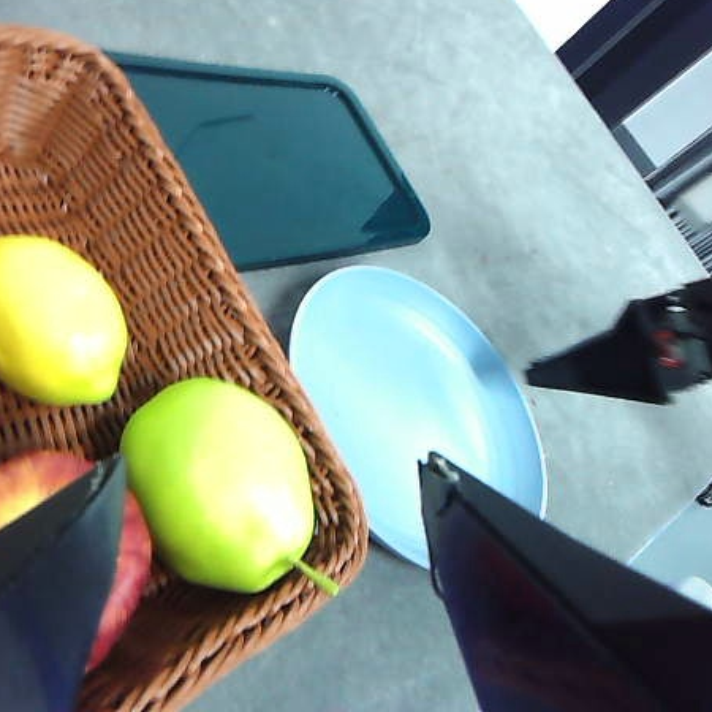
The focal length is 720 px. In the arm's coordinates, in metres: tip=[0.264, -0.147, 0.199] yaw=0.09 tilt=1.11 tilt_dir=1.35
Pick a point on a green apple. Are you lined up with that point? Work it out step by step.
Green apple: pixel (219, 470)
Going straight down, the gripper lands at: (7, 686)
Error right in the picture ≈ 0.043 m
Error up in the picture ≈ 0.062 m
Picture right, in the arm's axes = (cos(yaw), sin(yaw)) = (cos(0.09), sin(0.09)) = (0.996, 0.090)
Picture up, in the arm's axes = (-sin(yaw), cos(yaw)) = (-0.090, 0.996)
Move = error right × picture right + error up × picture up = 0.043 × (0.996, 0.090) + 0.062 × (-0.090, 0.996) = (0.037, 0.066) m
New position = tip + move = (0.264, -0.147) + (0.037, 0.066) = (0.301, -0.081) m
Distance to move = √(0.037² + 0.066²) = 0.076 m
Lined up (within 0.02 m)? 0.076 ≥ 0.02, so no
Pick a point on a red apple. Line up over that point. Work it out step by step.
Red apple: pixel (0, 494)
Going straight down, the gripper lands at: (7, 686)
Error right in the picture ≈ -0.030 m
Error up in the picture ≈ 0.037 m
Picture right, in the arm's axes = (cos(yaw), sin(yaw)) = (cos(0.09), sin(0.09)) = (0.996, 0.090)
Picture up, in the arm's axes = (-sin(yaw), cos(yaw)) = (-0.090, 0.996)
Move = error right × picture right + error up × picture up = -0.030 × (0.996, 0.090) + 0.037 × (-0.090, 0.996) = (-0.033, 0.034) m
New position = tip + move = (0.264, -0.147) + (-0.033, 0.034) = (0.231, -0.113) m
Distance to move = √((-0.033)² + 0.034²) = 0.047 m
Lined up before moving (within 0.02 m)? 0.047 ≥ 0.02, so no
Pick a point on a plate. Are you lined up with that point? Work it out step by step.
Plate: pixel (405, 380)
Going straight down, the gripper lands at: (7, 686)
Error right in the picture ≈ 0.214 m
Error up in the picture ≈ 0.207 m
Picture right, in the arm's axes = (cos(yaw), sin(yaw)) = (cos(0.09), sin(0.09)) = (0.996, 0.090)
Picture up, in the arm's axes = (-sin(yaw), cos(yaw)) = (-0.090, 0.996)
Move = error right × picture right + error up × picture up = 0.214 × (0.996, 0.090) + 0.207 × (-0.090, 0.996) = (0.195, 0.225) m
New position = tip + move = (0.264, -0.147) + (0.195, 0.225) = (0.459, 0.078) m
Distance to move = √(0.195² + 0.225²) = 0.298 m
Lined up (within 0.02 m)? 0.298 ≥ 0.02, so no
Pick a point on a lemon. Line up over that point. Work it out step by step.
Lemon: pixel (43, 317)
Going straight down, the gripper lands at: (7, 686)
Error right in the picture ≈ -0.029 m, after correcting for the viewing angle (in raw pixels, the point is right of the landing spot)
Error up in the picture ≈ 0.115 m
Picture right, in the arm's axes = (cos(yaw), sin(yaw)) = (cos(0.09), sin(0.09)) = (0.996, 0.090)
Picture up, in the arm's axes = (-sin(yaw), cos(yaw)) = (-0.090, 0.996)
Move = error right × picture right + error up × picture up = -0.029 × (0.996, 0.090) + 0.115 × (-0.090, 0.996) = (-0.039, 0.112) m
New position = tip + move = (0.264, -0.147) + (-0.039, 0.112) = (0.225, -0.035) m
Distance to move = √((-0.039)² + 0.112²) = 0.119 m
Lined up before moving (within 0.02 m)? 0.119 ≥ 0.02, so no
